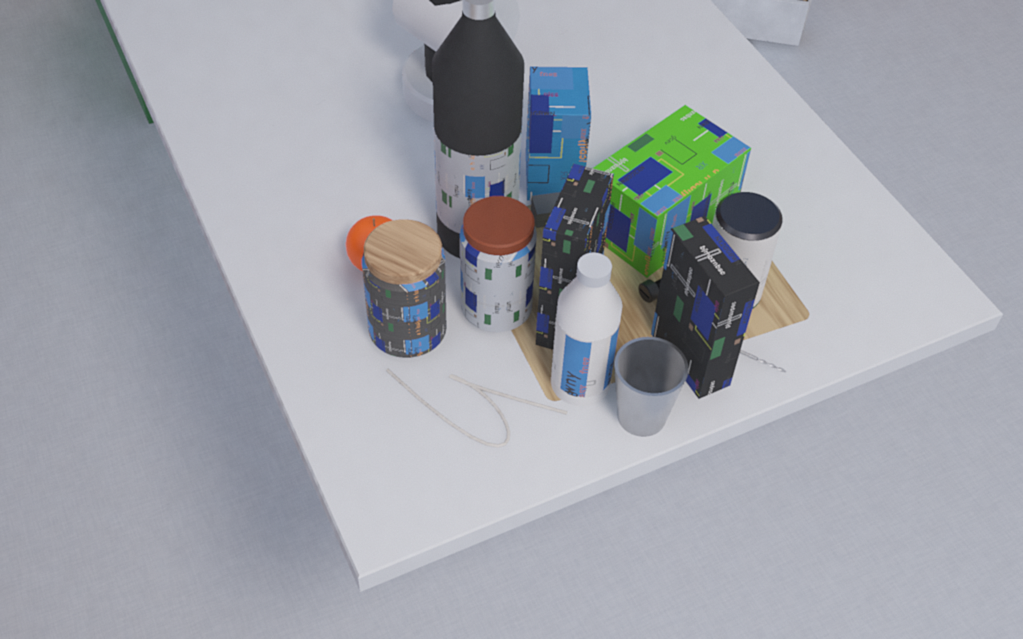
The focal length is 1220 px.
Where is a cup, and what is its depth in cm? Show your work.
Pixel: (647, 375)
Edge pixels: (651, 337), (651, 435)
Apparent size = 435 − 337 = 98 px
Actual size ≈ 9.5 cm
Distance = focal length × actual size / apparent size = 1220 × 9.5 / 98 = 118.3 cm
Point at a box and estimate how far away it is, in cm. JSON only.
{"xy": [571, 240], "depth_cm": 110.6}
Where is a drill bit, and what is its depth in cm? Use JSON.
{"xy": [762, 361], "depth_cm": 123.4}
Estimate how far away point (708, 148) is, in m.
1.29
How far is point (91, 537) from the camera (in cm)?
188.3
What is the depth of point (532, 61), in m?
1.52
